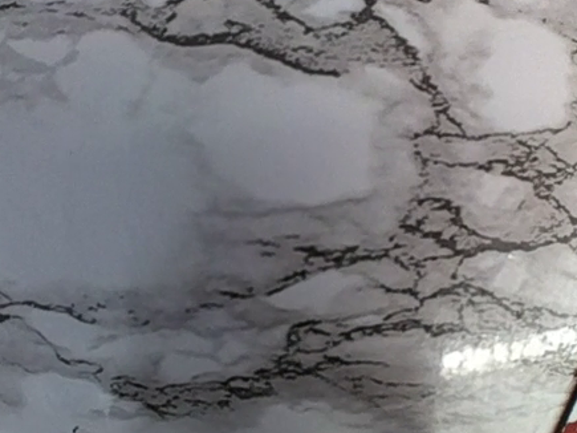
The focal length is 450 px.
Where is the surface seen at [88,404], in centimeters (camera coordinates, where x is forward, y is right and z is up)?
(8.9, -4.6, -4.3)

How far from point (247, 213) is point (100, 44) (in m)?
0.040

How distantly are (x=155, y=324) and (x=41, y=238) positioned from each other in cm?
2.9

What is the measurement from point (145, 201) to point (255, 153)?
0.85 inches

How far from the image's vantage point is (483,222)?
0.078 metres

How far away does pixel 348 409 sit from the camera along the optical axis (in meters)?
0.088

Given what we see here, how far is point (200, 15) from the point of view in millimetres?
70

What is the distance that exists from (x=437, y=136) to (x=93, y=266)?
0.068m

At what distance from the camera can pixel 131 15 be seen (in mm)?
70

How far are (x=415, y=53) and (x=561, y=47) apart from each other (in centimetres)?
3.0

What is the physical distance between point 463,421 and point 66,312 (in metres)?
0.090

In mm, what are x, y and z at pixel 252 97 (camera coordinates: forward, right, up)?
(73, -6, 20)

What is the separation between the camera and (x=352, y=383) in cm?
8.6

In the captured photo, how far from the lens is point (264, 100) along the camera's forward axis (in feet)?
0.241

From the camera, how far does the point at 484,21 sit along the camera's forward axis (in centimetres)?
7.0

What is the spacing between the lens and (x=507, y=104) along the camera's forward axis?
7.3 cm

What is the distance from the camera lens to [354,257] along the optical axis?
0.080 meters

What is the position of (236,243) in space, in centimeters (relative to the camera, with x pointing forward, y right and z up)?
(8.0, -0.9, -0.5)
